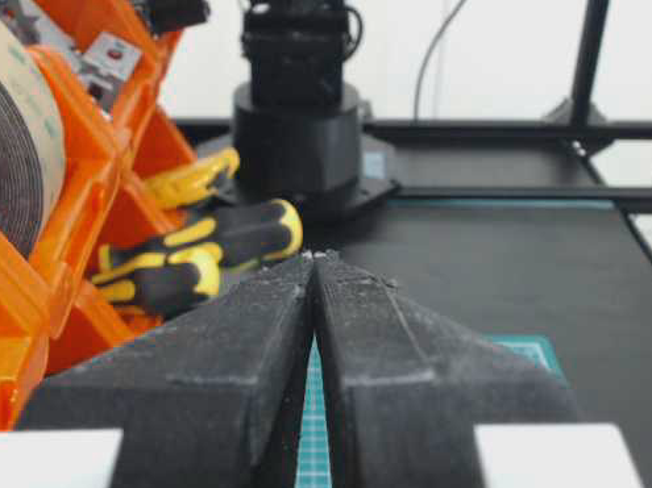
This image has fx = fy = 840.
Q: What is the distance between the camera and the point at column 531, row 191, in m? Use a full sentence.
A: The camera sees the point at column 531, row 191 at a depth of 0.826 m.
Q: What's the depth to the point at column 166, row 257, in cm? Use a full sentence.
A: Measured from the camera, the point at column 166, row 257 is 37.7 cm away.
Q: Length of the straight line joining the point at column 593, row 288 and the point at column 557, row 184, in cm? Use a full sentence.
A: distance from the point at column 593, row 288 to the point at column 557, row 184 is roughly 19.6 cm
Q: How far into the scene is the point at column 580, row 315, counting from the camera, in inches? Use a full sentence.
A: The point at column 580, row 315 lies at roughly 26.1 in from the camera.
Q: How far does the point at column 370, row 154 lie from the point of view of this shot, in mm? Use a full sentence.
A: The point at column 370, row 154 has a depth from the camera of 866 mm.
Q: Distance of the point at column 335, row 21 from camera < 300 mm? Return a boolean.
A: false
